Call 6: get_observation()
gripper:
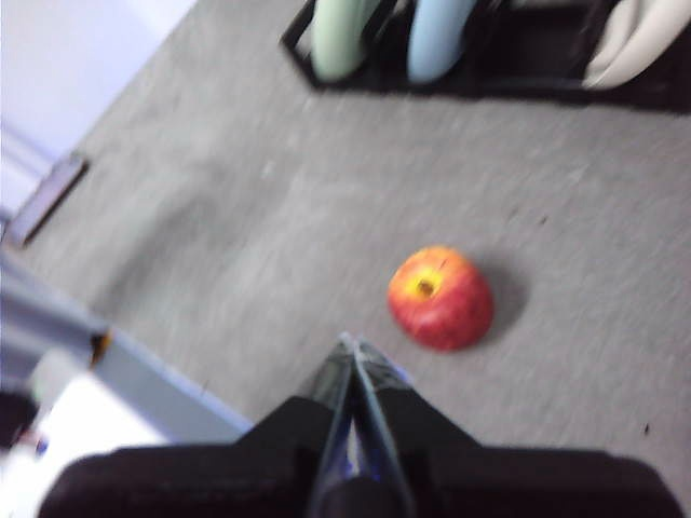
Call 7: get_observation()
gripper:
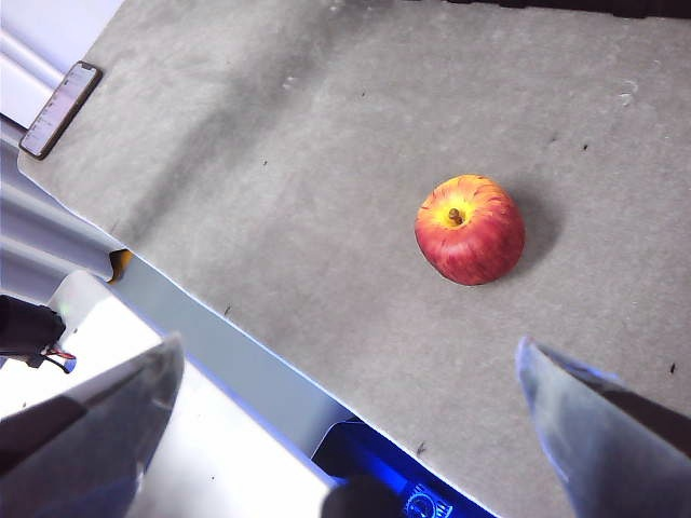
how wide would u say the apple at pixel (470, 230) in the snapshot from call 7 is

About 7.5 cm.

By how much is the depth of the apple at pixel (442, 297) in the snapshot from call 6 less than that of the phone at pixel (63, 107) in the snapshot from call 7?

41.1 cm.

